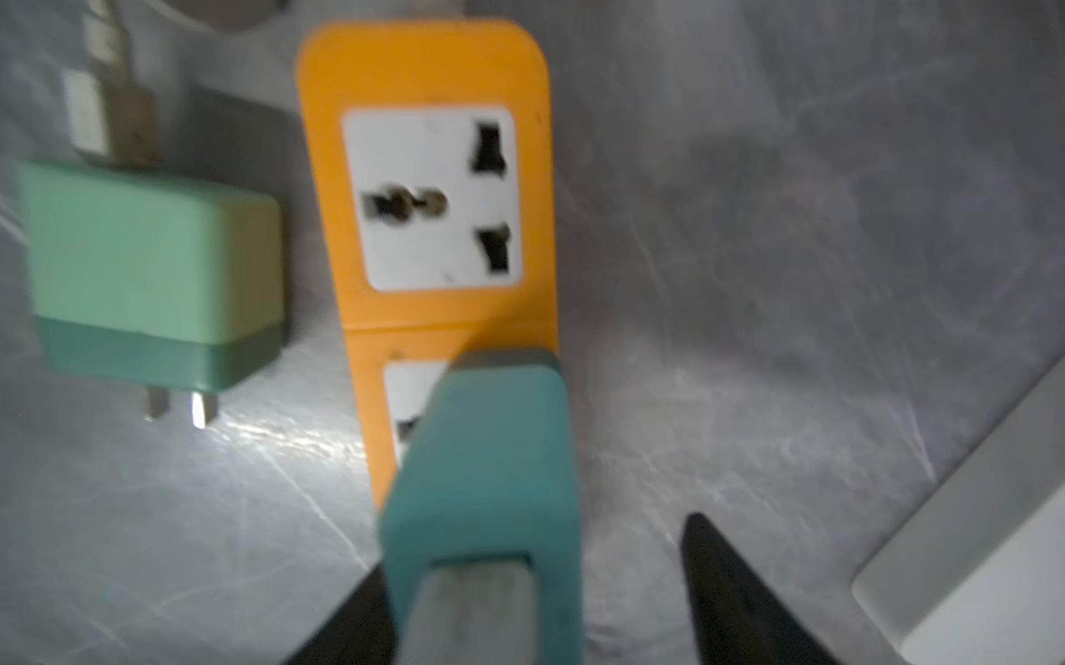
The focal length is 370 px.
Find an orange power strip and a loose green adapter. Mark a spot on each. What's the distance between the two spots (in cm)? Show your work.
Orange power strip: at (426, 68), depth ≈ 7.2 cm
Loose green adapter: at (150, 259), depth ≈ 8.5 cm
Difference across the image ≈ 7.5 cm
Depth difference = 8.5 - 7.2 = 1.3 cm
Straight-line distance = sqrt(difference across the image^2 + depth difference^2) = sqrt(7.5^2 + 1.3^2) = 7.6 cm
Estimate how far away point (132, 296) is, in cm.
8.7
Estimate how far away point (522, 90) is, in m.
0.073
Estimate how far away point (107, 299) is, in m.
0.087
